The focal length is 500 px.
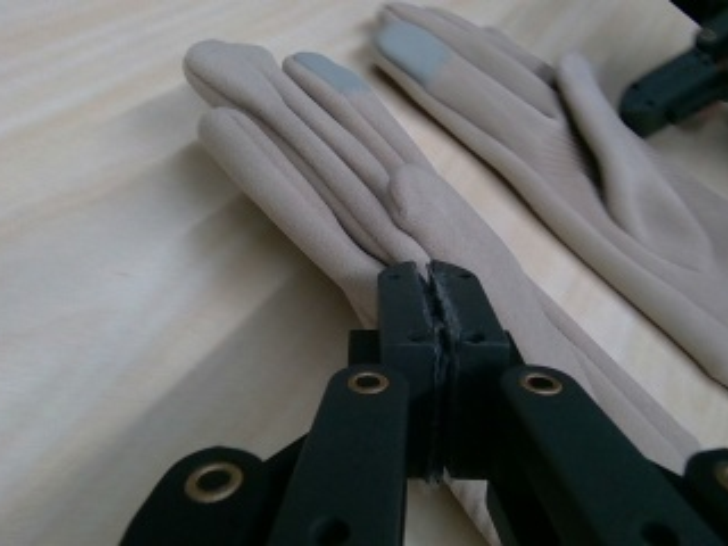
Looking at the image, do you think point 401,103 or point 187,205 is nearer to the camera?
point 187,205

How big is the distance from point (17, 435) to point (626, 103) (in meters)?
0.247

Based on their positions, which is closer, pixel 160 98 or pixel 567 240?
pixel 160 98

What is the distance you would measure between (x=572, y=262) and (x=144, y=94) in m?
0.163

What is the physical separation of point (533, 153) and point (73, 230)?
0.533 ft

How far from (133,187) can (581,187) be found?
16.7cm

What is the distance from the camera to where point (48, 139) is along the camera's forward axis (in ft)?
0.453

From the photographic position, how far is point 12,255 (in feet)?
0.400

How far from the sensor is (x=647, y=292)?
0.618 feet

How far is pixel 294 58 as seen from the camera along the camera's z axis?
163mm

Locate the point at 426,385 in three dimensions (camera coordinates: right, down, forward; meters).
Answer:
(0.010, 0.018, 0.080)

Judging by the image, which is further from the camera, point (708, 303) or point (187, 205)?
point (708, 303)

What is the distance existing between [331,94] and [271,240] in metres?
0.051

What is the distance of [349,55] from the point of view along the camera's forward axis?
0.657 feet

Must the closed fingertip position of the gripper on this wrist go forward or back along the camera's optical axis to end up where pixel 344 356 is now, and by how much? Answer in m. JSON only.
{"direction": "forward", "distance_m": 0.027}

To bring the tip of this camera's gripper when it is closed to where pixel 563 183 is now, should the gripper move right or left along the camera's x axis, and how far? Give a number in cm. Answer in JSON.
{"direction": "right", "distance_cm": 6.8}

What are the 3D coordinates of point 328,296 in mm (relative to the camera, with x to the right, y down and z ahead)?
(-10, 7, 147)

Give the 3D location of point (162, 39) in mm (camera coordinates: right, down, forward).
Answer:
(-68, -79, 169)

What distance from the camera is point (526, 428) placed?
6.1 centimetres

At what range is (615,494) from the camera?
0.162 ft

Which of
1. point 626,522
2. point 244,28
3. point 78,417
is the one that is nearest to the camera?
point 626,522

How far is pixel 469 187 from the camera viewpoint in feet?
0.621

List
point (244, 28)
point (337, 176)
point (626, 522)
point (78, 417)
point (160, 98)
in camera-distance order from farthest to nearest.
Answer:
point (244, 28)
point (160, 98)
point (337, 176)
point (78, 417)
point (626, 522)

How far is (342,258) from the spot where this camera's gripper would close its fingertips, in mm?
22

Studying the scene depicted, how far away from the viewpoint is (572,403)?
0.065 meters

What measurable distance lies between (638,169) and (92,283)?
20.2 cm

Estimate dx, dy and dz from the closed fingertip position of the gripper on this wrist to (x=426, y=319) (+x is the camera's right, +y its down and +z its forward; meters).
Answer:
(-0.002, 0.001, -0.028)
